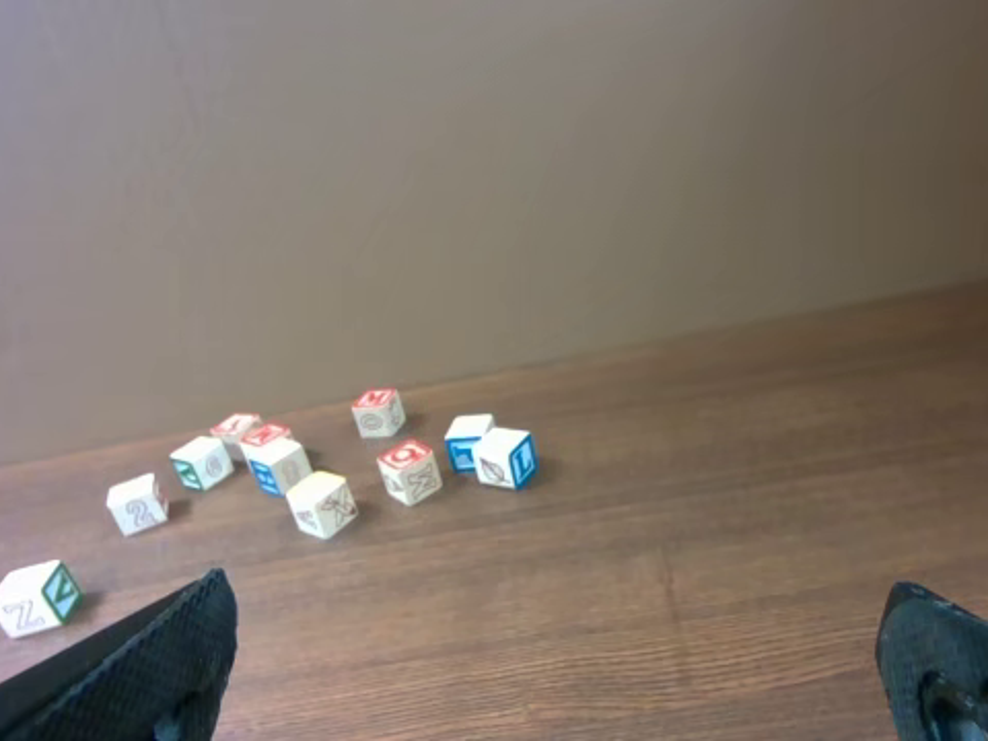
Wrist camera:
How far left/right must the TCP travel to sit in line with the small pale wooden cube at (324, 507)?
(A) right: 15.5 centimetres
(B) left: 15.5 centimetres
B

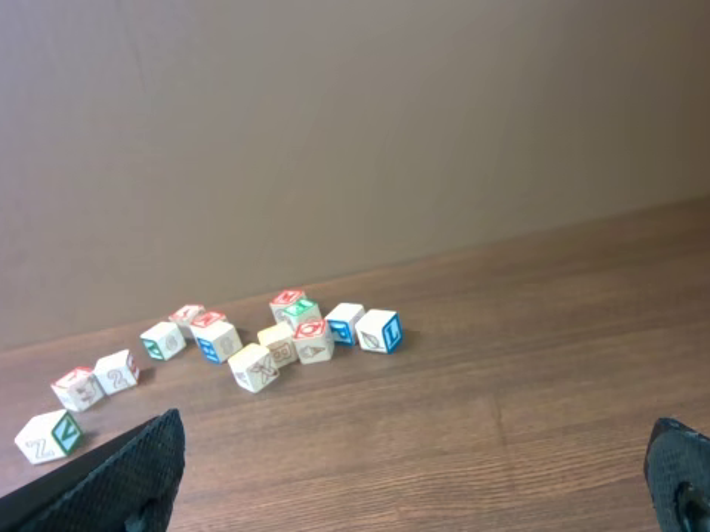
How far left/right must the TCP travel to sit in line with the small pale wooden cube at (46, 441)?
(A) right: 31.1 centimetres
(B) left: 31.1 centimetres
B

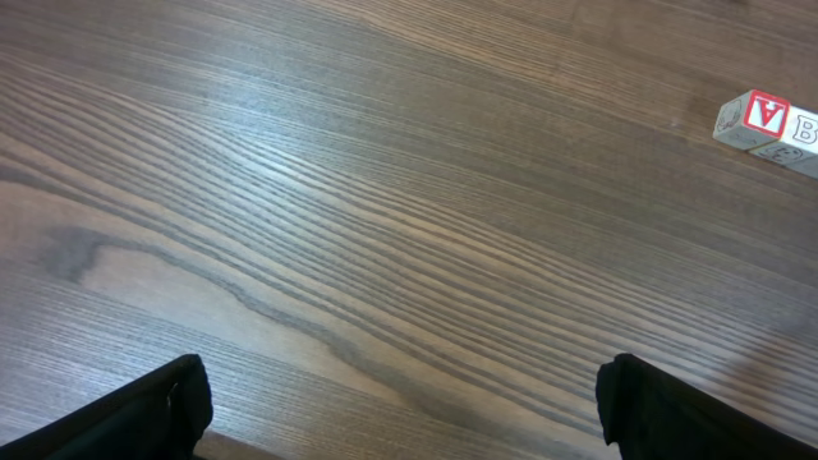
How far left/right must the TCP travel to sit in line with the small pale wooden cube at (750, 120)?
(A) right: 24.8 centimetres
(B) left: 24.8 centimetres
A

